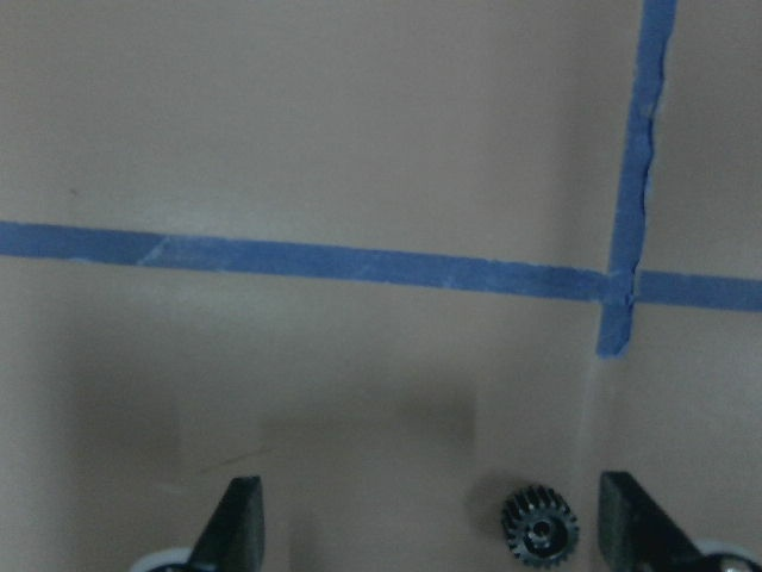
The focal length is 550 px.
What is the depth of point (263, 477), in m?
0.17
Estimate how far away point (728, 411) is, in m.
0.17
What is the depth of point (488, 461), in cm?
17.2
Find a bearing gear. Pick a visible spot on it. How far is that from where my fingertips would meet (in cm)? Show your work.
Where the fingertips would meet: pixel (427, 486), depth ~ 16.0 cm
Bearing gear: pixel (541, 527), depth ~ 17.1 cm
Forward = object depth - fingertip depth = 17.1 - 16.0 = 1.1 cm
Right of the fingertips ~ 3.6 cm
Down from the fingertips ~ 1.7 cm
Straight-line distance = sqrt(forward**2 + right**2 + down**2) = sqrt(1.1**2 + 3.6**2 + 1.7**2) = 4.1 cm
